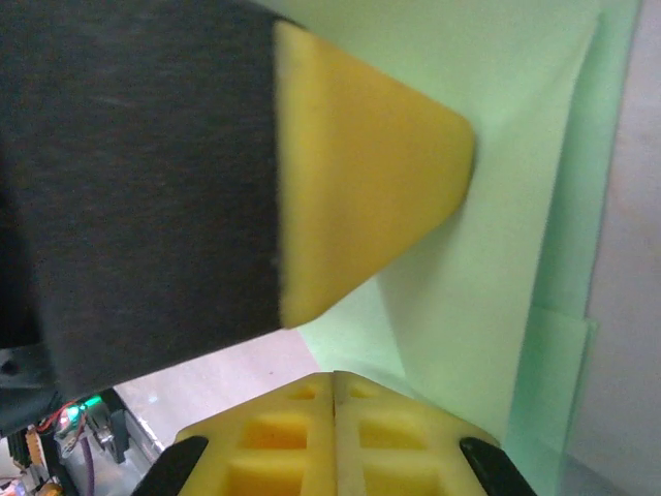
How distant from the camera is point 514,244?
69mm

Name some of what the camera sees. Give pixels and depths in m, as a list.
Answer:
- paper (506, 227): 0.069 m

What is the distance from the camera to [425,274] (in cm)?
8.3

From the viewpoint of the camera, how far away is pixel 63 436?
350 mm

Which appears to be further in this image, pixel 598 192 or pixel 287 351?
pixel 287 351

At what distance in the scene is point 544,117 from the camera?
2.38 inches

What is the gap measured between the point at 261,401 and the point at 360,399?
19mm

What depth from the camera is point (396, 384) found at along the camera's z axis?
0.321ft

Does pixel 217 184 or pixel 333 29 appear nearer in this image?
pixel 217 184

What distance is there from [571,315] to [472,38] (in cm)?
4.8

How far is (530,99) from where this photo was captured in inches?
2.42

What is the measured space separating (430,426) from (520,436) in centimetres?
2.4

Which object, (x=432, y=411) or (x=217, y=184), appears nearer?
(x=217, y=184)

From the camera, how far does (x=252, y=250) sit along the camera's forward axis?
4.7cm

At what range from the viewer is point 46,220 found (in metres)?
0.037

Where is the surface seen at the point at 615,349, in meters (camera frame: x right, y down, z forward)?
(0.045, 0.016, 0.063)

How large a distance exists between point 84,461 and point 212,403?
0.491 metres

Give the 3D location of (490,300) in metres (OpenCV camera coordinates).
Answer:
(0.030, 0.010, 0.075)
